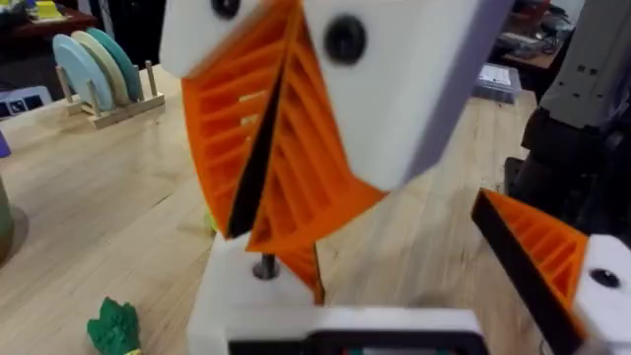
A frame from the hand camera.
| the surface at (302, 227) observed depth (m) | 0.120 |
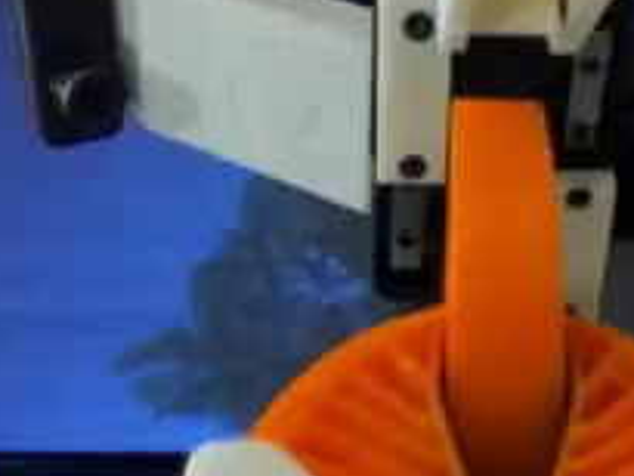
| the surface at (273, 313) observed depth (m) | 2.452 |
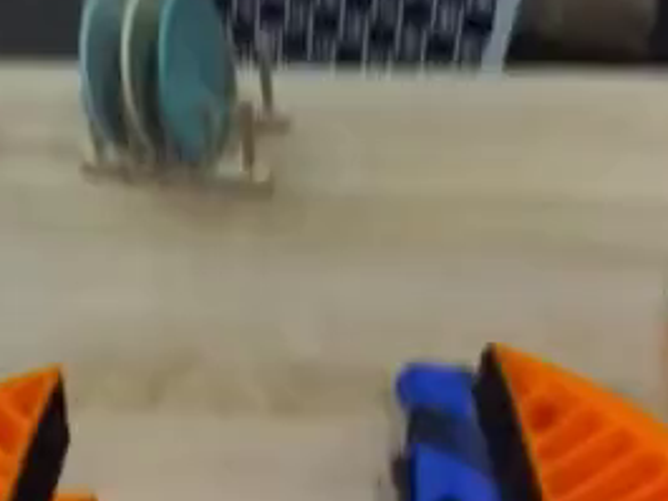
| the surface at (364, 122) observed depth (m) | 0.672 |
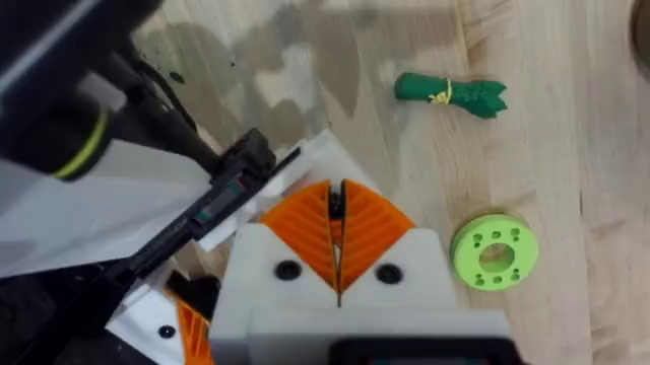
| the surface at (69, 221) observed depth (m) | 0.129 |
